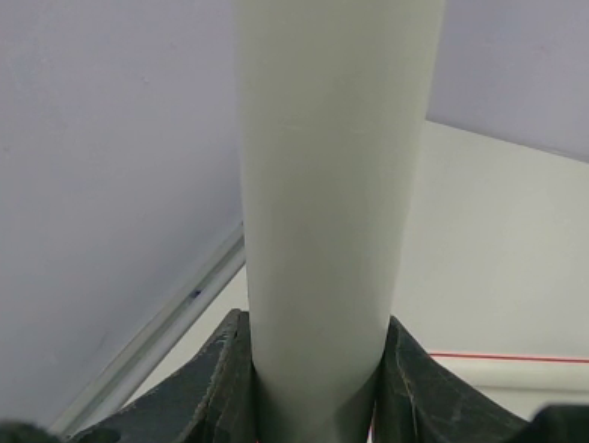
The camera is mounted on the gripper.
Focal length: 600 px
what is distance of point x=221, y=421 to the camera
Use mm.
Approx. 82 millimeters.
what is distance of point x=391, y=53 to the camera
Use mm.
Approx. 70 millimeters.
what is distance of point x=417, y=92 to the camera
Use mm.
Approx. 76 millimeters.
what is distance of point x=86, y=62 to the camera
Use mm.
Approx. 380 millimeters.
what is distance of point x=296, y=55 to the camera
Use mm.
Approx. 70 millimeters.
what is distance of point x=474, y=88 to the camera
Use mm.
Approx. 646 millimeters.
